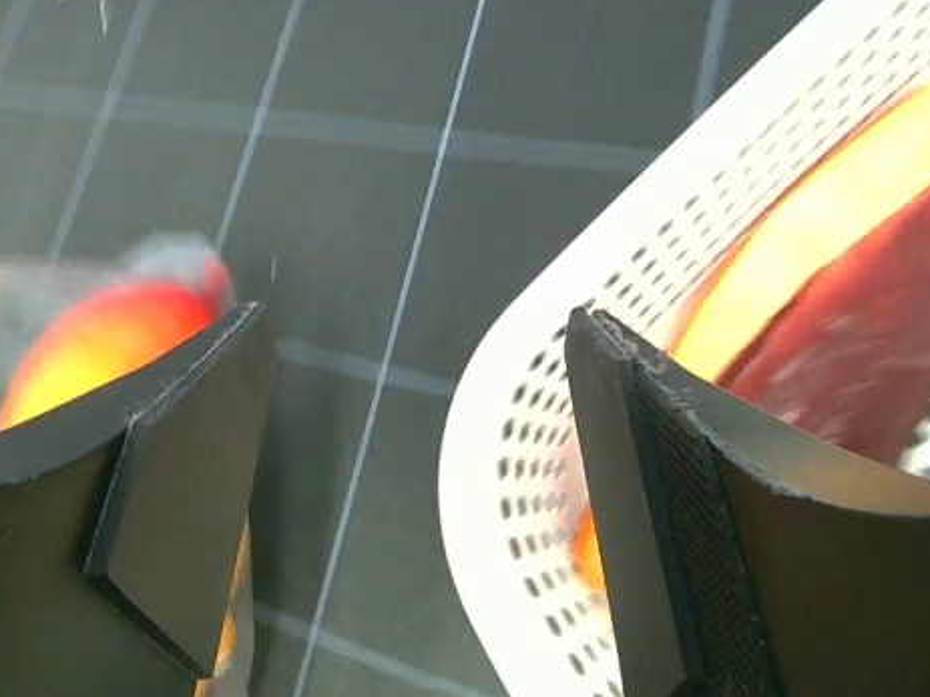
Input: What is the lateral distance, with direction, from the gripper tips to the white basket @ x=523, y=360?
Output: 29 mm right.
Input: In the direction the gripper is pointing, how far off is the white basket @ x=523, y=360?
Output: Approx. 39 mm.
